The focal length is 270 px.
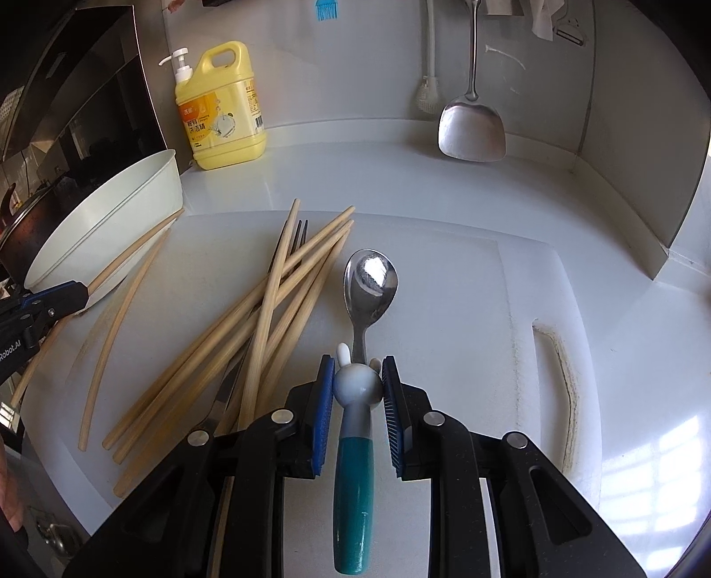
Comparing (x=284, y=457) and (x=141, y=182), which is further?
(x=141, y=182)

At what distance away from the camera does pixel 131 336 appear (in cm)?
15.6

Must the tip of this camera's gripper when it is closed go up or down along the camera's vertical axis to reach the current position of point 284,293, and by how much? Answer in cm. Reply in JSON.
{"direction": "up", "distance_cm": 4.2}

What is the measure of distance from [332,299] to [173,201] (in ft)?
0.841

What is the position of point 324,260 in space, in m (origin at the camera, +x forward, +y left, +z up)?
(0.174, 0.021, 0.028)

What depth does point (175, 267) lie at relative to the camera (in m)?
0.201

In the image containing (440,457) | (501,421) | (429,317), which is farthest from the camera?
(429,317)

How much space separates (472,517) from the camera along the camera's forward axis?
0.134ft

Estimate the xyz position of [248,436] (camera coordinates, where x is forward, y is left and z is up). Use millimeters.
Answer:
(67, 31, -37)

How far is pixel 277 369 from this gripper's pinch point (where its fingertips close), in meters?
0.041

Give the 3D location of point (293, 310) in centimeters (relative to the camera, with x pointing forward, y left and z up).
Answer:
(14.9, 3.5, -0.3)

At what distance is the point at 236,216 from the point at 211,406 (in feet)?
0.623

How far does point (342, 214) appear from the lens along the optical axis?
18.7cm

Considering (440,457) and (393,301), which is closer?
(440,457)

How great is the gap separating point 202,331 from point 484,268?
0.190 m

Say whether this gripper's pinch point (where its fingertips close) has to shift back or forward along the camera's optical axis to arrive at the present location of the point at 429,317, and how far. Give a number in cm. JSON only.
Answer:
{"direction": "forward", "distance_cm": 2.1}

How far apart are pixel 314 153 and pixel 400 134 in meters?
0.139

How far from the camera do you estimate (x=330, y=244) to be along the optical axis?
17.9 centimetres

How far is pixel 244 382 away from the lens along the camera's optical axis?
11.9 centimetres

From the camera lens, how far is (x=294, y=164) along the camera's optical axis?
0.344 meters

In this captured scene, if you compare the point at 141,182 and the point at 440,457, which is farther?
the point at 141,182

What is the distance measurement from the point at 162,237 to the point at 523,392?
34.9cm

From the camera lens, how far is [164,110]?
319 mm

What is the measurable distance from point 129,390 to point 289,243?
5.85 inches

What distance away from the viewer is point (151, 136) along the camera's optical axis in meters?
0.337

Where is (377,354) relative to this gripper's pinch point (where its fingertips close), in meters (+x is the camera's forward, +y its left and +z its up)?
(0.009, -0.010, 0.011)

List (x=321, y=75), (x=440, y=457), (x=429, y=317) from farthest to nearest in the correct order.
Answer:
(x=321, y=75), (x=429, y=317), (x=440, y=457)
